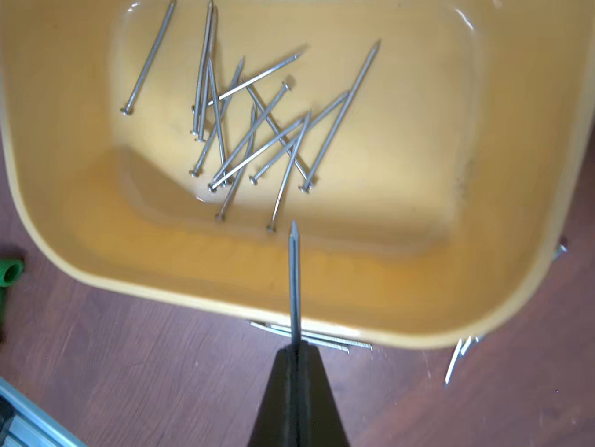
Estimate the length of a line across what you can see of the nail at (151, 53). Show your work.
Actual size ≈ 7.3 cm
Edges: (124, 113), (176, 2)
Size in pixels = √((176 − 124)² + (113 − 2)²) = 123 px
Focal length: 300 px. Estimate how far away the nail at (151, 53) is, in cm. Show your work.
Distance = focal length × actual size / size in pixels = 300 × 7.3 / 123 = 17.8 cm
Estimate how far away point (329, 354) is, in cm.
21.4
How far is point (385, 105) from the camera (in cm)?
17.2
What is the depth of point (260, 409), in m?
0.070
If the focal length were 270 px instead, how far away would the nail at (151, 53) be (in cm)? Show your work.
Distance = focal length × actual size / size in pixels = 270 × 7.3 / 123 = 16.0 cm
